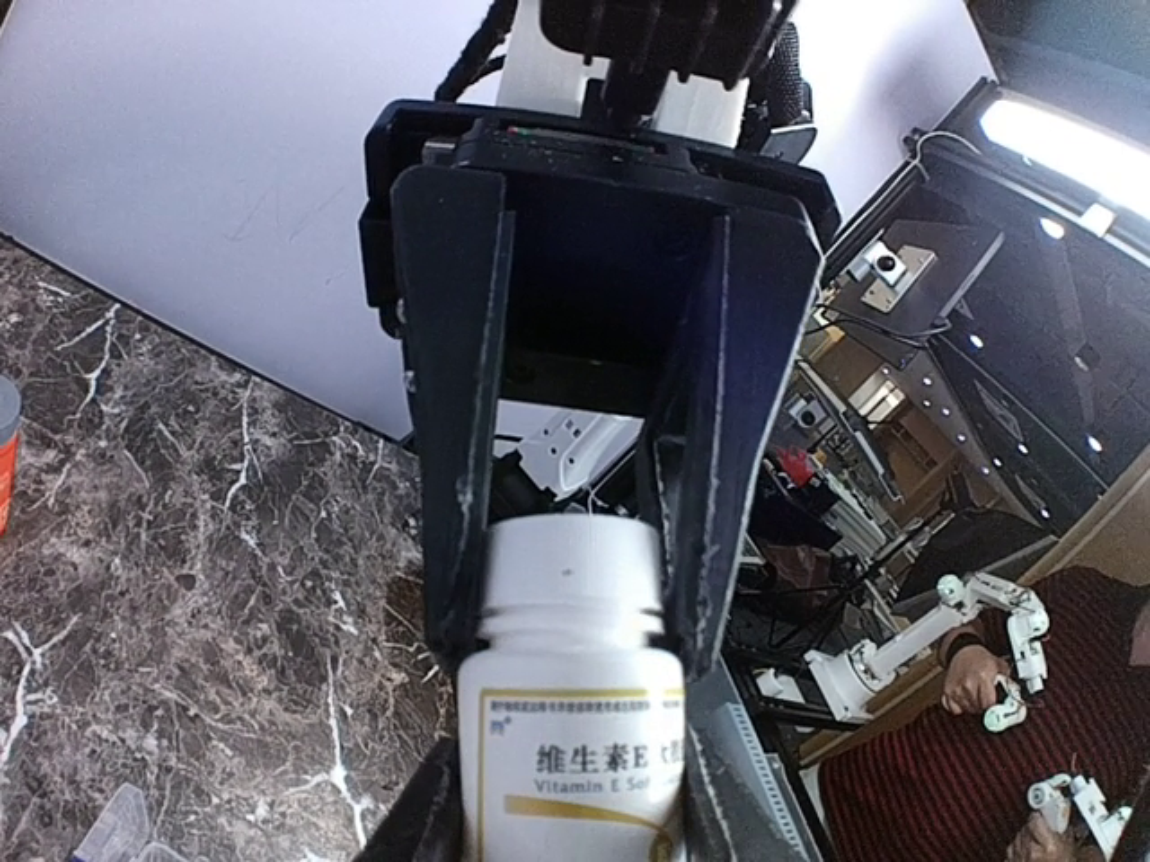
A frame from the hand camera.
Take the round white cap near (568, 561) as the reference point: in the frame, is the white bottle up or down from it?

down

With fingers that open to 0.023 m, is the round white cap near (568, 561) too wide for the gripper to close around it?

no

